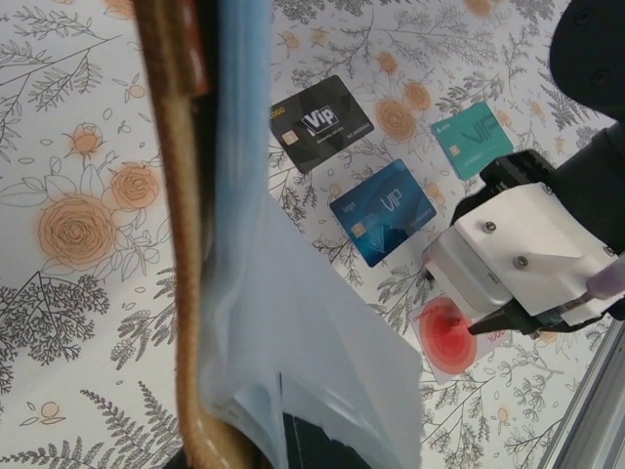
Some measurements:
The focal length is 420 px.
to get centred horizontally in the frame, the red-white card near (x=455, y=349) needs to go left.
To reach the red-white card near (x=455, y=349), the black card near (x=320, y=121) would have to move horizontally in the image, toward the right.
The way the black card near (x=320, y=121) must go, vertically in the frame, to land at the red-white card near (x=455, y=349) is down.
